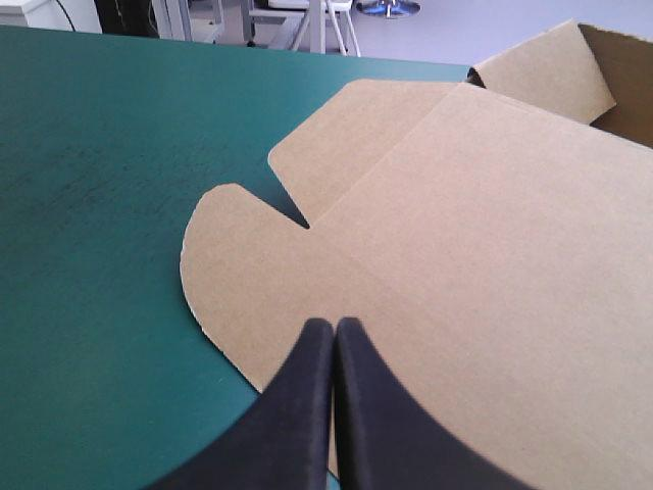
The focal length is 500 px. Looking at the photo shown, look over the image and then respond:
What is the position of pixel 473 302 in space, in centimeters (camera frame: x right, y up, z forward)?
(8.9, -4.9, 30.3)

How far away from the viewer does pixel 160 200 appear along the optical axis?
1.451 feet

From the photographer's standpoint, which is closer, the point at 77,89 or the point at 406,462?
the point at 406,462

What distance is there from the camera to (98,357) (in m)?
0.31

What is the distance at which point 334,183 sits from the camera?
38.7cm

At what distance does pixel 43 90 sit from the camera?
0.61 metres

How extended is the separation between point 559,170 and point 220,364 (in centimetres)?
25.5

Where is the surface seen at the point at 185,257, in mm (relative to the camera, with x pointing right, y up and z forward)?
(-106, -28, 381)

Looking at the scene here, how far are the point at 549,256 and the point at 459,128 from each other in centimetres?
12.6

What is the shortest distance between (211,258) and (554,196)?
244 mm

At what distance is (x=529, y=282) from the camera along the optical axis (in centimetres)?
30.1

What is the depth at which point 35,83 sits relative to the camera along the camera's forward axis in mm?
624

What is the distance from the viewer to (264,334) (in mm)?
328

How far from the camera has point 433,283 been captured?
31.8 centimetres

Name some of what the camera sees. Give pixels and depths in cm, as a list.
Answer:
- lid [459,224]: 33.6 cm

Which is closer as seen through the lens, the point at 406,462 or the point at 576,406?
the point at 406,462

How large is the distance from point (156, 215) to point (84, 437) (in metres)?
0.20

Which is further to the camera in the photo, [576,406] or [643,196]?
[643,196]
